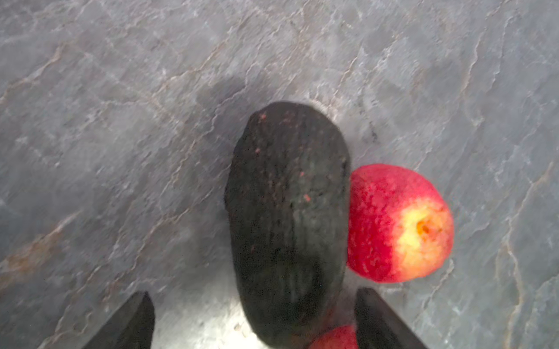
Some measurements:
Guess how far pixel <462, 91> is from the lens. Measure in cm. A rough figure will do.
21 centimetres.
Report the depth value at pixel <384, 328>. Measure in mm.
85 millimetres.
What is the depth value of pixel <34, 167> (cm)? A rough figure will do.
11 centimetres.
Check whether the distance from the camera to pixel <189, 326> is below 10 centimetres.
No.
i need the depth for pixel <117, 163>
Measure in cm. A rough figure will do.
13 centimetres.
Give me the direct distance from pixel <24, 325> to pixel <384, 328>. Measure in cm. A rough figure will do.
13 centimetres.
